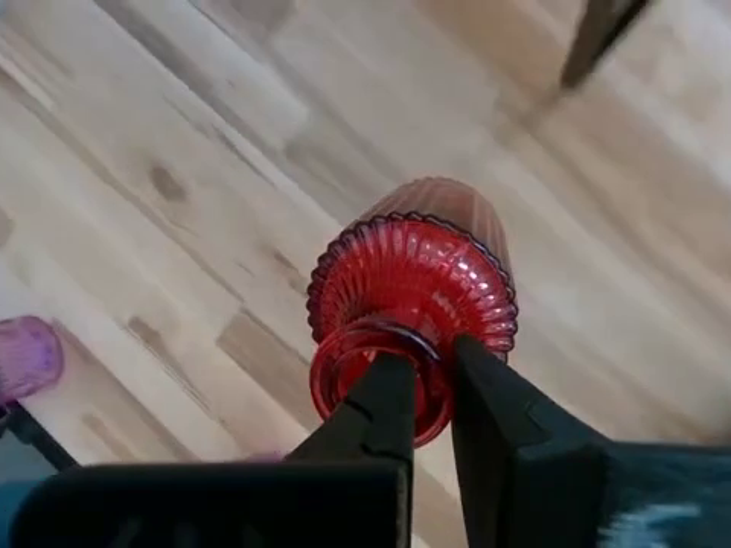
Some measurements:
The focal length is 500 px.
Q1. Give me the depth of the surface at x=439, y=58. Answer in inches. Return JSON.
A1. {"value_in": 11.6}

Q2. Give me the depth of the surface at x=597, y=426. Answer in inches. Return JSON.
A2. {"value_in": 11.9}

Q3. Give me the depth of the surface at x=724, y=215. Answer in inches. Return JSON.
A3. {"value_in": 10.4}

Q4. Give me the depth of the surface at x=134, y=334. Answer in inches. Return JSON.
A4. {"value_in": 15.4}

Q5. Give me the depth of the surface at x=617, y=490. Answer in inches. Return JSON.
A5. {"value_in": 1.4}

